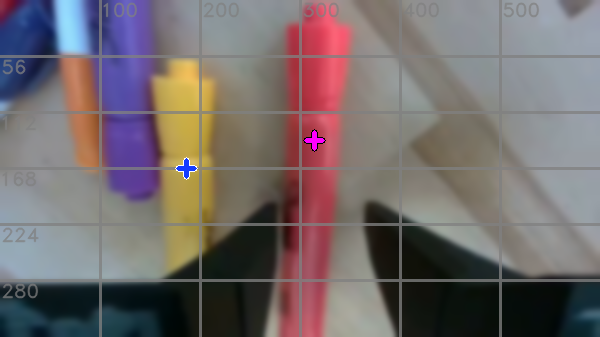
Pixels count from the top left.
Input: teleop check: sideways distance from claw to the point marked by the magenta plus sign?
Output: left: 0.6cm
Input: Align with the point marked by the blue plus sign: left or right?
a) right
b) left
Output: b
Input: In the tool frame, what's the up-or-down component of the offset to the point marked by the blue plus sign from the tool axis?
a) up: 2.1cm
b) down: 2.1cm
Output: a
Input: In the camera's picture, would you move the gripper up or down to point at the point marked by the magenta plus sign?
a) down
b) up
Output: b
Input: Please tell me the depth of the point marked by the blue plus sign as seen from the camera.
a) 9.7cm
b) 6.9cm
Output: a
